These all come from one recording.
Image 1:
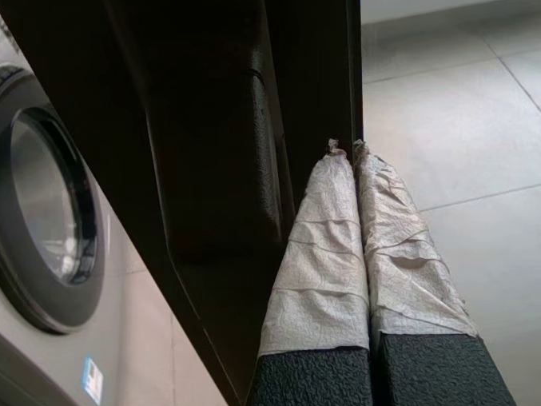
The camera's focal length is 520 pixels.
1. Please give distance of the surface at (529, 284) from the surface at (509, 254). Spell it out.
nine centimetres
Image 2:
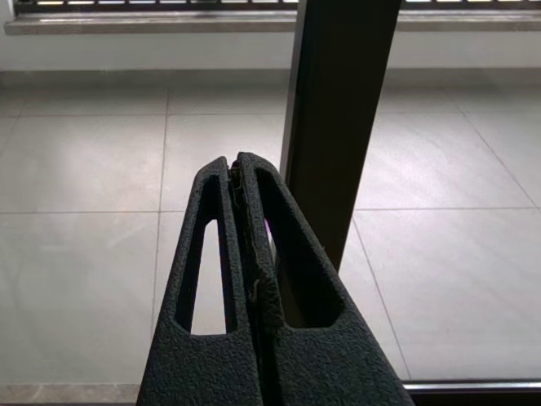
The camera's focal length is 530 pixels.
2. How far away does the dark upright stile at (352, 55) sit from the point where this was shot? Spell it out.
fifty-eight centimetres
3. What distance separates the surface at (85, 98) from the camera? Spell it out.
two hundred three centimetres
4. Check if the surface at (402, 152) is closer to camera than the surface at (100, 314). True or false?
false
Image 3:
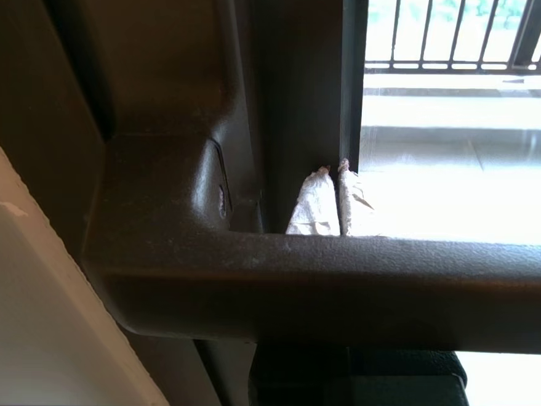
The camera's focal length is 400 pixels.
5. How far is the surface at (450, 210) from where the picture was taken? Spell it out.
one hundred fifty-nine centimetres
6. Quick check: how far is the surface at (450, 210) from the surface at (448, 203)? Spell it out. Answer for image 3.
four centimetres
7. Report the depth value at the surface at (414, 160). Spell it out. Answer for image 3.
one hundred seventy-seven centimetres
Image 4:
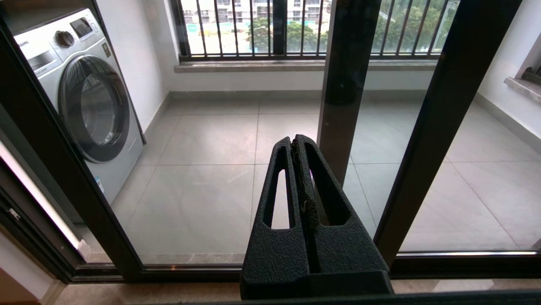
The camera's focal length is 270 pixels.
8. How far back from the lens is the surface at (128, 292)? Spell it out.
one hundred four centimetres
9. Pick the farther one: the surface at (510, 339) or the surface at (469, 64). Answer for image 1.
the surface at (469, 64)
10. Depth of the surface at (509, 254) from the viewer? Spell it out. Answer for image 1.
one hundred thirty-one centimetres
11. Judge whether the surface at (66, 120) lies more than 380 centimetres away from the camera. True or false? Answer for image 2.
false
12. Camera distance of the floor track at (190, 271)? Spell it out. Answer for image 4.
one hundred three centimetres
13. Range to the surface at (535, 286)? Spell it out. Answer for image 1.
one hundred twenty-five centimetres
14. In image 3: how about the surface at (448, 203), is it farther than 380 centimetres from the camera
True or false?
false
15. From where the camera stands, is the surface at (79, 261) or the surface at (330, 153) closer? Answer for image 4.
the surface at (330, 153)
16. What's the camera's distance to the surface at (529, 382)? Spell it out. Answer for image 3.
one hundred six centimetres
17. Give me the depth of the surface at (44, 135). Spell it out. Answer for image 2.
one hundred eighty-four centimetres
